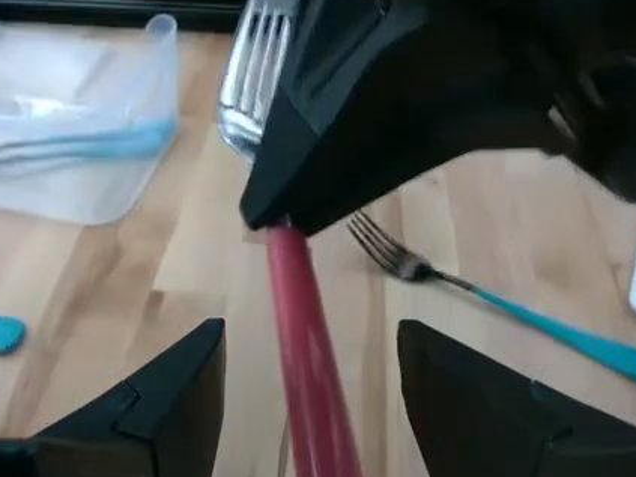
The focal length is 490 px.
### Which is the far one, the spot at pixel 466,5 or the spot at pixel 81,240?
The spot at pixel 81,240 is further away.

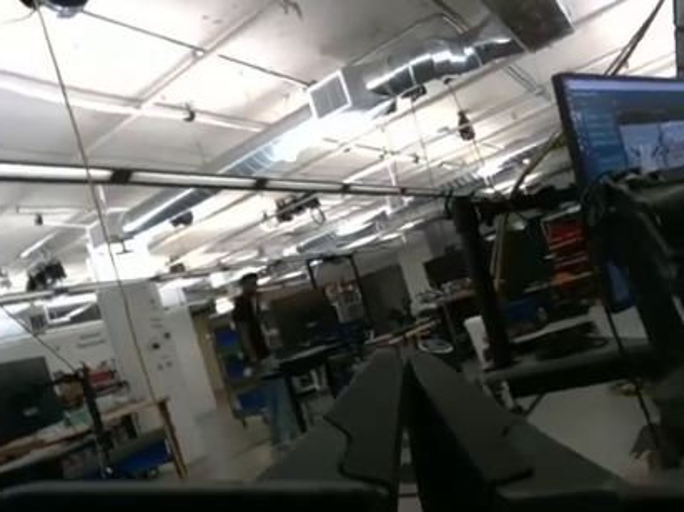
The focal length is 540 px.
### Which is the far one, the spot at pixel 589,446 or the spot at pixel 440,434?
The spot at pixel 589,446 is further away.

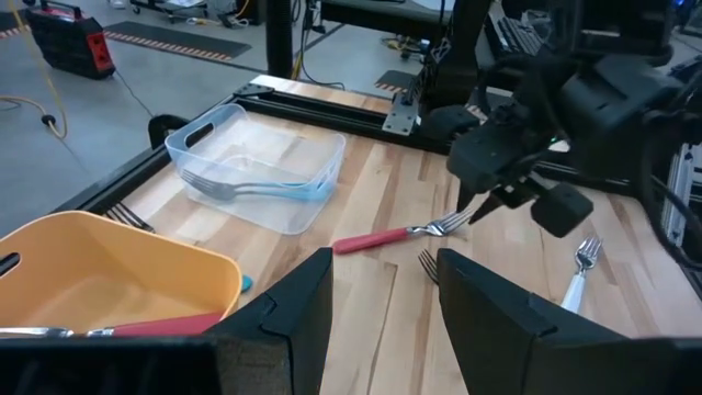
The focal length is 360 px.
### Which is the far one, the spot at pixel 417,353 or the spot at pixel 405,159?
The spot at pixel 405,159 is further away.

